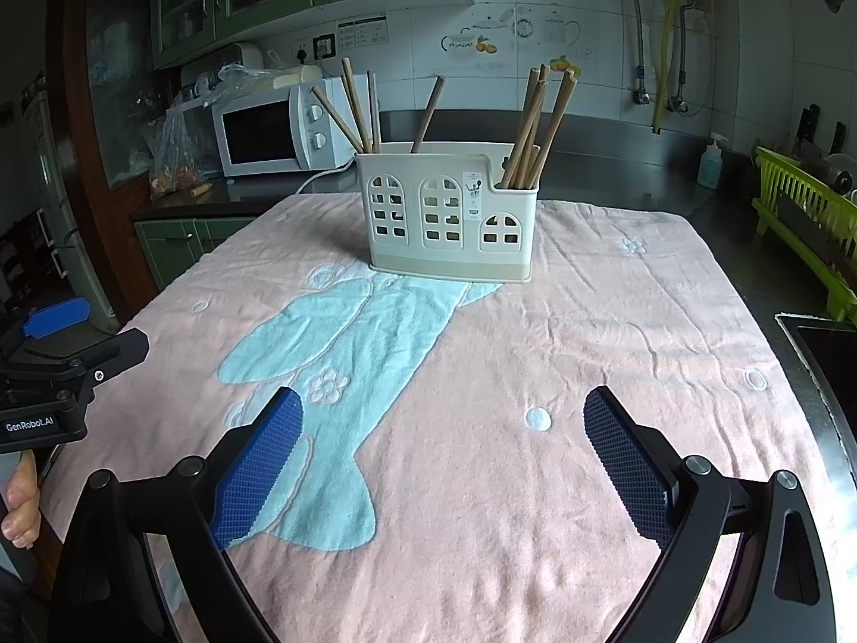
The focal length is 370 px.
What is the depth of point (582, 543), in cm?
16.9
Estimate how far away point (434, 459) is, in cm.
23.1
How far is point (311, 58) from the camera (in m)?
1.040
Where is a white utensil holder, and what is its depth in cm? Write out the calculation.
Position in the image: (440, 218)
Endpoints: (364, 210), (534, 212)
Size in the image = sqrt((534 - 364)**2 + (212 - 210)**2) = 170 px
Real size ~ 18.5 cm
Distance = focal length * real size / size in the image = 370 * 18.5 / 170 = 40.3 cm
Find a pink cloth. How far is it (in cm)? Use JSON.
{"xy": [506, 544], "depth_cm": 17.6}
